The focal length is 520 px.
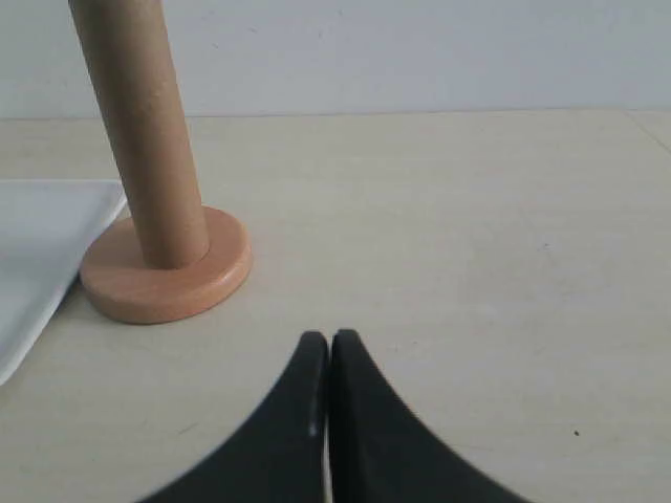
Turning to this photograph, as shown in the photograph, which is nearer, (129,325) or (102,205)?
(129,325)

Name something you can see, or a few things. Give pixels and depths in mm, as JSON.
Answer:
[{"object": "tray", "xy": [37, 246], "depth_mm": 446}, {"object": "cardboard tube", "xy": [142, 137], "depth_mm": 327}]

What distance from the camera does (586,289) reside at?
38.6 cm

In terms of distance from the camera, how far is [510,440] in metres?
0.287

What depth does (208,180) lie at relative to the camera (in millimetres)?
540

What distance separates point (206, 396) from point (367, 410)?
10.18 inches

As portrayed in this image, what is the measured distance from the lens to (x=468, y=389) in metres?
0.315

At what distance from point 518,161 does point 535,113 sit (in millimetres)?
140

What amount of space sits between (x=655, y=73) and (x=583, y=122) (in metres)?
0.109

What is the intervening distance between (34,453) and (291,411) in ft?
0.911

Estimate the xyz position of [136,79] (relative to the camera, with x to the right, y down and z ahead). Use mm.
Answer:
(-116, -89, 306)

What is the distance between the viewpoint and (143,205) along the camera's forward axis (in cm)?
35.9

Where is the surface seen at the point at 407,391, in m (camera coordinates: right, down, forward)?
(0.045, 0.098, 0.315)

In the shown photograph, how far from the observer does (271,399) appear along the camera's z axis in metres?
0.086

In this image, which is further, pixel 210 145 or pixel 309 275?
pixel 210 145

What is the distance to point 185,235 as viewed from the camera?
379mm

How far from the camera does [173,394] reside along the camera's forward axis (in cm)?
31.8

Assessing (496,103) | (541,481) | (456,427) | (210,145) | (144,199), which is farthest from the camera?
(496,103)
